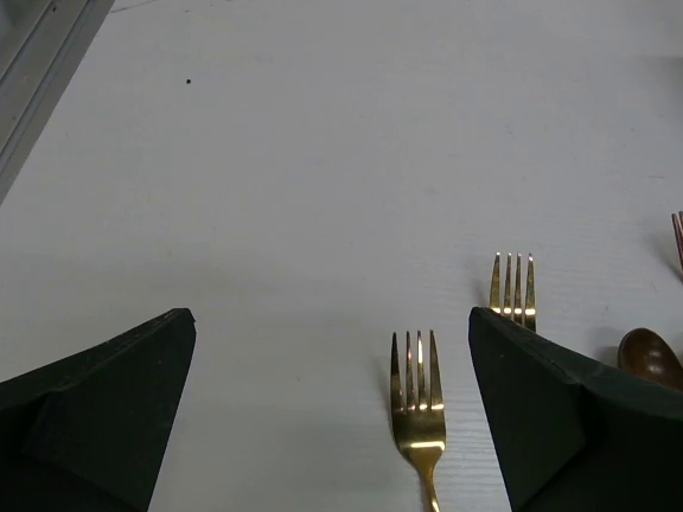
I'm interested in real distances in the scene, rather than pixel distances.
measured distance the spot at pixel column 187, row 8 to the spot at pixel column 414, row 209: 10 inches
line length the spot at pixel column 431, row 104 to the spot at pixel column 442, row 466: 9 inches
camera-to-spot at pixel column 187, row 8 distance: 15 inches
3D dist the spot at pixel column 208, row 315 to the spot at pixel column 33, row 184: 6 inches
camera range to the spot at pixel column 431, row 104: 13 inches
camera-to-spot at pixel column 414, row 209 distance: 11 inches
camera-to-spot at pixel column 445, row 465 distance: 8 inches
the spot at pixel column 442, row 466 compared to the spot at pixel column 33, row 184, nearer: the spot at pixel column 442, row 466
